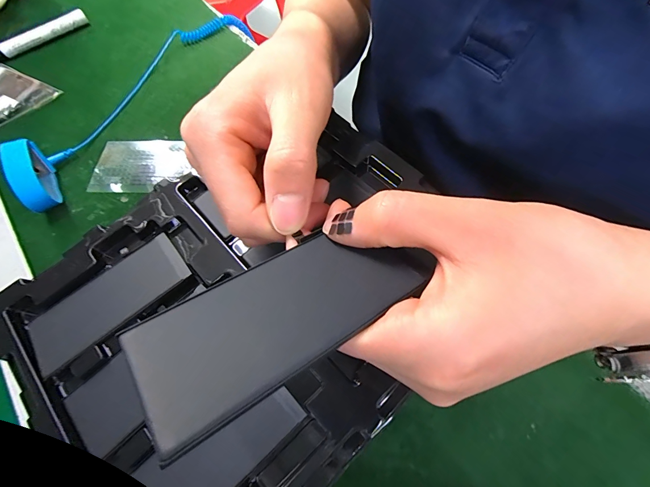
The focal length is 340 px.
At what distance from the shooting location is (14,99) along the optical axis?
1.147 ft

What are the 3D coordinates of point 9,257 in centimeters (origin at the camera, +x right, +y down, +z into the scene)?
(-26.5, 1.2, 28.2)

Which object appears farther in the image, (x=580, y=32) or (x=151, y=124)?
(x=151, y=124)

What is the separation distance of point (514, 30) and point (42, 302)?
30.9 cm

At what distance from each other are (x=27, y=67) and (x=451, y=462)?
22.63 inches

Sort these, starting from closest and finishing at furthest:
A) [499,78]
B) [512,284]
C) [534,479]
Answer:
[512,284] → [499,78] → [534,479]

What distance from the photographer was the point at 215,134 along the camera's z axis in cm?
13.8

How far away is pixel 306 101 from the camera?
14.4 centimetres

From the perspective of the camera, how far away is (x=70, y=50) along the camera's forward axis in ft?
1.30

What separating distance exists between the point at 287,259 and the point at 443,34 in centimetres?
15.3

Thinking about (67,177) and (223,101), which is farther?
(67,177)

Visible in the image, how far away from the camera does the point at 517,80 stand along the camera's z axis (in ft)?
0.56

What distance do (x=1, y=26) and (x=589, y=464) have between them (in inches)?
28.33

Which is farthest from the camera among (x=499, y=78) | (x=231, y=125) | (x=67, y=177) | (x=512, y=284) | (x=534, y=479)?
(x=67, y=177)

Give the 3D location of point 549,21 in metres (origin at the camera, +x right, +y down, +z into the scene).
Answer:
(0.101, -0.100, 0.151)

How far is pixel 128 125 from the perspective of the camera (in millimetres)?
342

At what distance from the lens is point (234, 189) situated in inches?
5.46

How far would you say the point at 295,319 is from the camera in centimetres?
11.2

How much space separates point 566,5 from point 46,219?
0.38 meters

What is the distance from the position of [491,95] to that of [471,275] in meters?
0.12

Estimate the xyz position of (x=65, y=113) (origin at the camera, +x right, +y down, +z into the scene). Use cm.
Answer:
(-27.4, -13.7, 35.4)

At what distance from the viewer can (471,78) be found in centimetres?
18.3

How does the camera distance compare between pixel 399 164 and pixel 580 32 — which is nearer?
pixel 580 32
